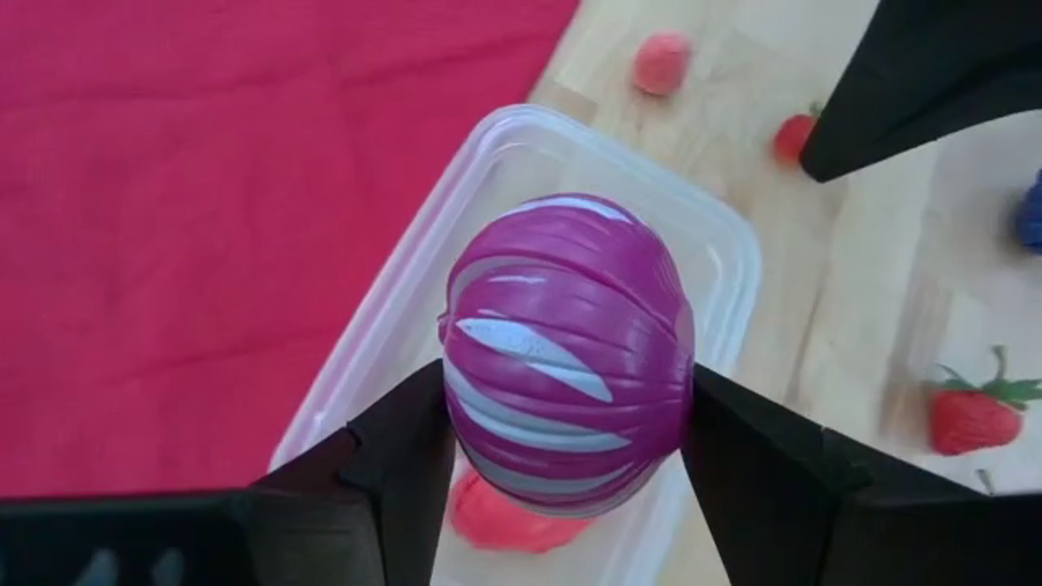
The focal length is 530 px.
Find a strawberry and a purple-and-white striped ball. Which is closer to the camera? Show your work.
Strawberry: at (787, 132), depth ≈ 27.6 cm
Purple-and-white striped ball: at (565, 324), depth ≈ 7.5 cm
Comparison: 7.5 < 27.6
Closer to the camera: purple-and-white striped ball
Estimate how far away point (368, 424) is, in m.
0.076
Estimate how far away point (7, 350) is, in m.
0.191
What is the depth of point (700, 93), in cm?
28.3
